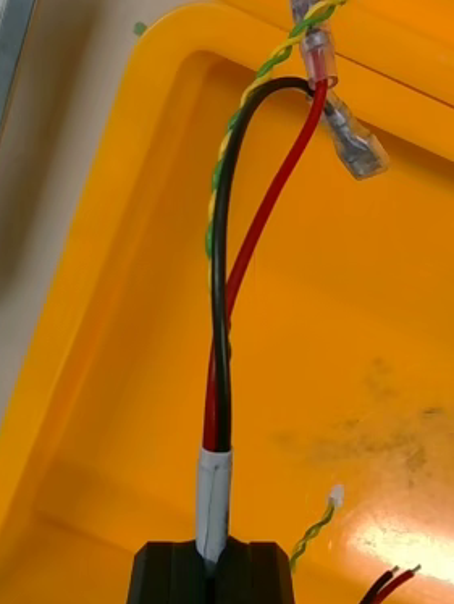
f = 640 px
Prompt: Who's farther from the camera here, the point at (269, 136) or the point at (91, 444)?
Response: The point at (91, 444).

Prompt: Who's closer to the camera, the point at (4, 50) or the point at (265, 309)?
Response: The point at (4, 50).

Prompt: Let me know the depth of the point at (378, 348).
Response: 11.9 inches.

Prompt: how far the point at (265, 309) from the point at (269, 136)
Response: 3.2 inches.

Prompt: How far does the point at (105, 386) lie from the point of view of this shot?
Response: 12.8 inches.

